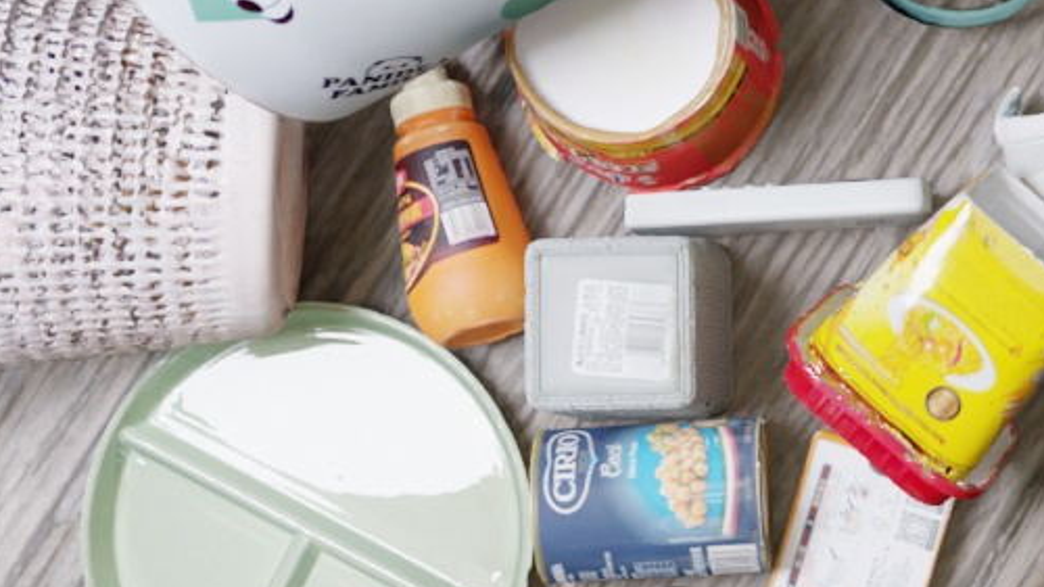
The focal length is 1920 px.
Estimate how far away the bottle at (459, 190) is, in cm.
95.6
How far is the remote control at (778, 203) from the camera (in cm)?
94.3
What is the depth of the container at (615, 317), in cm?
91.4
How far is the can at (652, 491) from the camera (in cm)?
92.5
